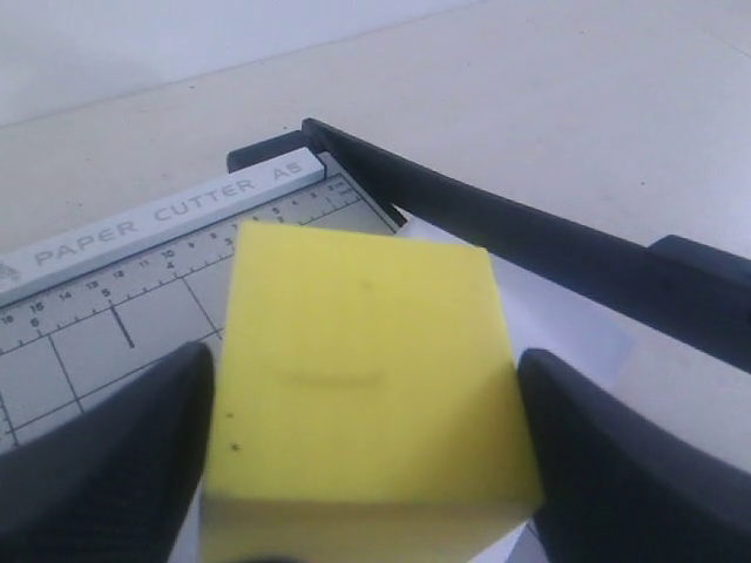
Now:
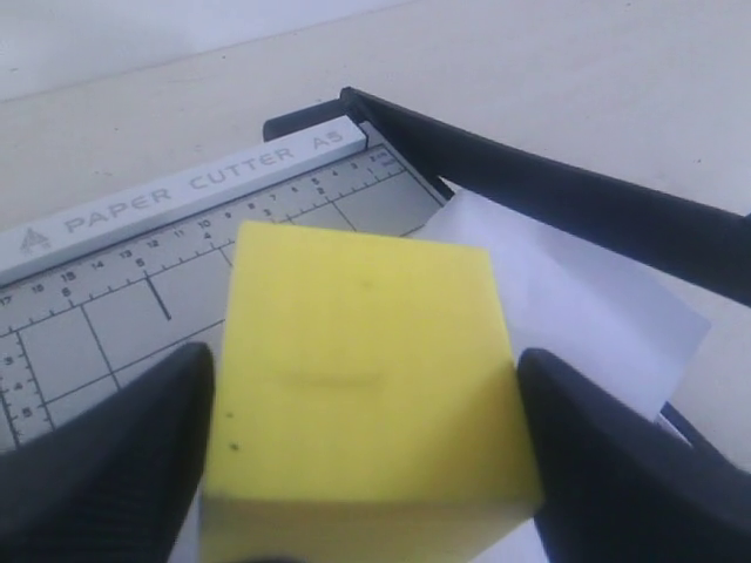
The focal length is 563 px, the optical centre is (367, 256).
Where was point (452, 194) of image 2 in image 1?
[404, 221]
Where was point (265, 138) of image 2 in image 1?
[229, 170]
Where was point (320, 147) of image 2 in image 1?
[281, 178]
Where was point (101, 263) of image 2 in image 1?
[68, 294]
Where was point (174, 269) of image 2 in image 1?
[138, 298]
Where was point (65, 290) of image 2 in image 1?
[33, 320]
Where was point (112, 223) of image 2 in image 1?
[79, 255]
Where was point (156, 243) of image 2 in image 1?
[122, 273]
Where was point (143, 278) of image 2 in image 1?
[108, 308]
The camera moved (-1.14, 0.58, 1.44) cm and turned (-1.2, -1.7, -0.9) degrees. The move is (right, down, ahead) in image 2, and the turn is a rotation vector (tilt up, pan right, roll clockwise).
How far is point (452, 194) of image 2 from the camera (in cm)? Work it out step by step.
Same point in image 1: (404, 221)
Lens distortion: small
Corrected for the turn = (404, 221) rotated by (1.2, 1.7, 0.9) degrees = (422, 210)
Disparity in x = 422 - 452 = -30 px
Pixels from centre = 422 - 367 = 55 px
Depth = (focal length * move right - pixels from centre * move ahead) / disparity = (563 * (-1.14) - 55 * 1.44) / (-30) = (-641.82 - 79.2) / (-30) = -721.02 / (-30) = 24.0 cm
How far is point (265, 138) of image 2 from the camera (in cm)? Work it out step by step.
Same point in image 1: (229, 170)
Lens distortion: small
Corrected for the turn = (229, 170) rotated by (1.2, 1.7, 0.9) degrees = (248, 156)
Disparity in y = 156 - 138 = 18 px
Pixels from centre = 156 - 256 = -100 px
Depth = (focal length * move down - pixels from centre * move ahead) / disparity = (563 * 0.58 - (-100) * 1.44) / 18 = (326.54 - (-144)) / 18 = 470.54 / 18 = 26.1 cm
